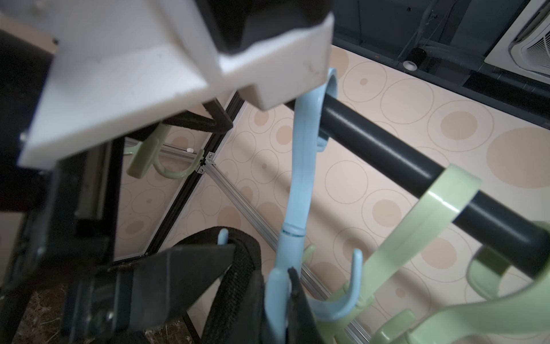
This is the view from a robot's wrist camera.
Q1. What's the depth to point (436,169)?
[a] 0.055 m
[b] 0.085 m
A1. [b]

Q2. Let me know the depth of point (374,199).
[a] 0.643 m
[b] 0.457 m
A2. [b]

Q3. Quick one: depth of point (375,95)?
[a] 0.238 m
[b] 0.485 m
[c] 0.117 m
A3. [b]

Q4. Compared with point (379,235), is point (225,265) closer to the camera?
[a] No
[b] Yes
A4. [b]

Q5. Which is closest to the camera between point (133,13) and point (261,289)?
[a] point (261,289)
[b] point (133,13)
A5. [b]

